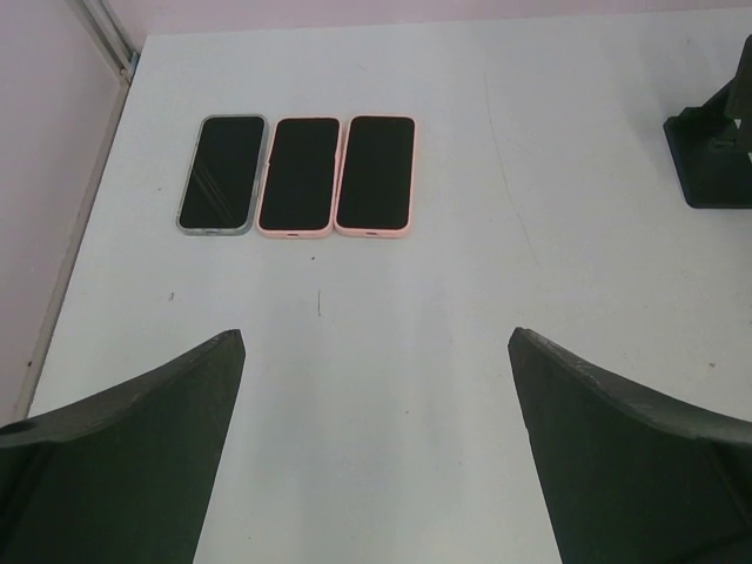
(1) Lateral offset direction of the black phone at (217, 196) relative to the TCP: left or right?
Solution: Measured against the claw, the black phone at (217, 196) lies left.
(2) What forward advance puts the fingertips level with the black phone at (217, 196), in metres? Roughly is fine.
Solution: In the gripper's forward direction, the gap from the tips to the black phone at (217, 196) measures 0.28 m.
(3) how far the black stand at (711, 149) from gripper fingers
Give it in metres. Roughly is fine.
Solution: The black stand at (711, 149) sits 0.42 m from the gripper's fingertips.
